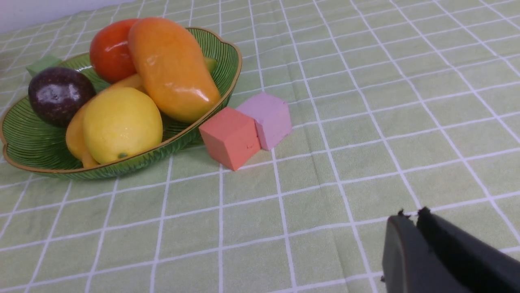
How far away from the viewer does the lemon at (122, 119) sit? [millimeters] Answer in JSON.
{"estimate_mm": 306}

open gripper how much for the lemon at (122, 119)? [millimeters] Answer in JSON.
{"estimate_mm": 64}

